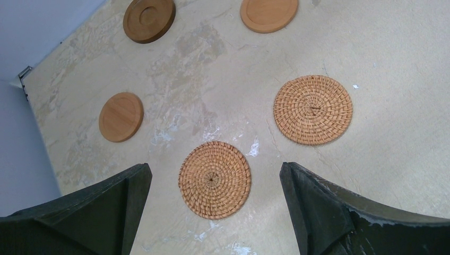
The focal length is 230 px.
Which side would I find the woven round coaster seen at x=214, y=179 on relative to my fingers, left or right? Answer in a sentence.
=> For alignment with the woven round coaster seen at x=214, y=179, the direction of travel is left.
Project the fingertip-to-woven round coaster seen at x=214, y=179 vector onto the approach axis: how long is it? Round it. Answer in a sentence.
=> Along the gripper's pointing direction, the woven round coaster seen at x=214, y=179 lies ahead of the fingertips by 8 centimeters.
